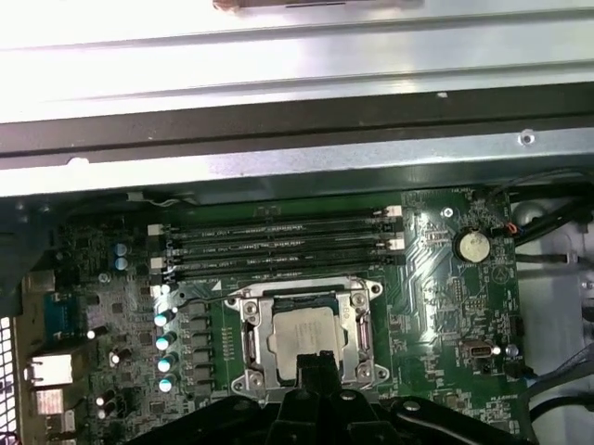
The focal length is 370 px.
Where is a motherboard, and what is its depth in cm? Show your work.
Pixel: (180, 310)
Edges: (45, 323), (518, 310)
Span in pixels = √((518 − 45)² + (323 − 310)²) = 473 px
Physical span ≈ 30.4 cm
Distance = focal length × physical span ÷ span in pixels = 370 × 30.4 ÷ 473 = 23.8 cm
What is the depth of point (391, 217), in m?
0.227
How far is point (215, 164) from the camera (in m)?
0.092
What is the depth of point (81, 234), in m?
0.239
